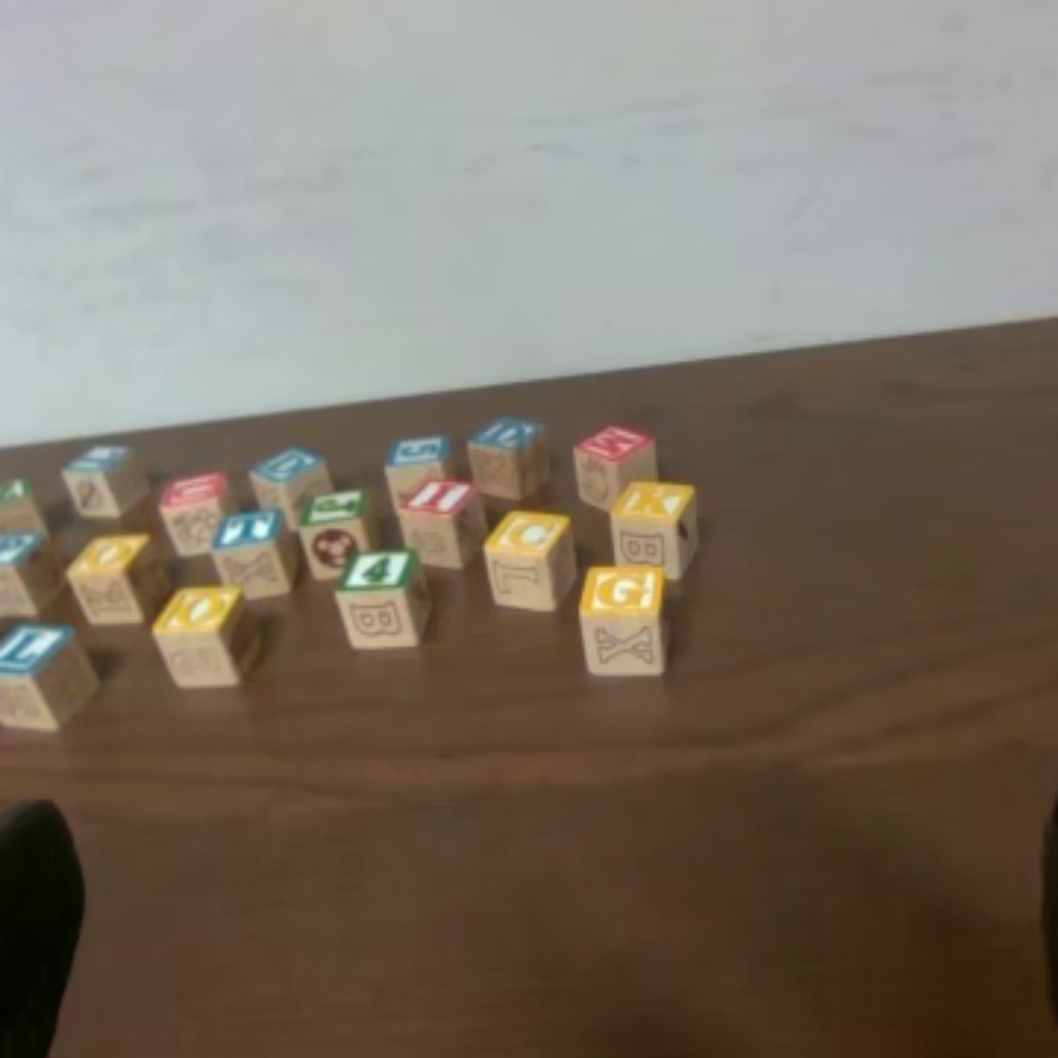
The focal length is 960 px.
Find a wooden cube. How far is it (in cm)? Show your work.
Location: (36, 677)
Opposite edges: (3, 639), (72, 715)
Span in the image = sqrt((72 - 3)^2 + (715 - 639)^2) = 103 px
Actual span: about 4.2 cm
Depth = focal length * actual span / span in the image = 960 * 4.2 / 103 = 39.1 cm
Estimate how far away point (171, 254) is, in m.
0.582
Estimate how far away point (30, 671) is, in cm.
37.1
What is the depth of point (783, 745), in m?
0.324
